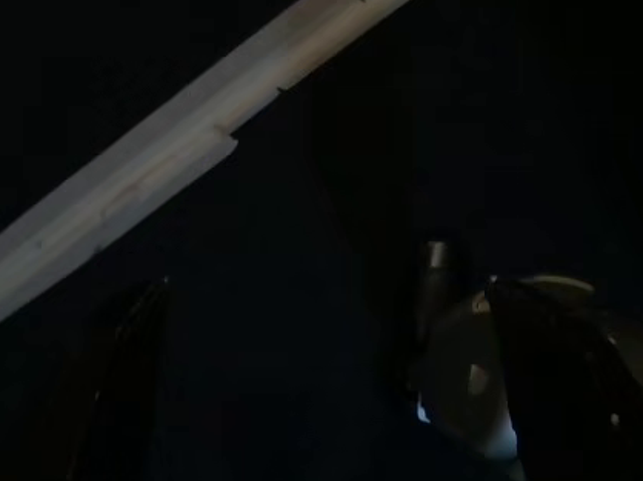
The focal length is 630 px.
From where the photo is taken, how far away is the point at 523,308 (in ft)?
0.31

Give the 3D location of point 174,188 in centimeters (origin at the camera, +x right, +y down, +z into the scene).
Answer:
(-13.7, -4.9, 58.1)

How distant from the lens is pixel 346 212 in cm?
60.9

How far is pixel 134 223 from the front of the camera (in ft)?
1.92

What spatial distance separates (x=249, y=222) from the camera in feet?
1.96

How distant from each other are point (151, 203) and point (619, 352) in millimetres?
544

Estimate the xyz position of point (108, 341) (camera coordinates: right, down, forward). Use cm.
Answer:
(-2.9, 1.4, 8.3)

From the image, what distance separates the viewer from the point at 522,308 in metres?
0.10

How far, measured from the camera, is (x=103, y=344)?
83 millimetres

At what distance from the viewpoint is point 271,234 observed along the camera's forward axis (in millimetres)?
605

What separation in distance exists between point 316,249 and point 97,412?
1.785 ft

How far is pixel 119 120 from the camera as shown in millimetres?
568

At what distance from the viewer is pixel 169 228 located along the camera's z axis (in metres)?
0.59

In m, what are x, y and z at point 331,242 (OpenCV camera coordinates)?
(0.010, 0.001, 0.615)
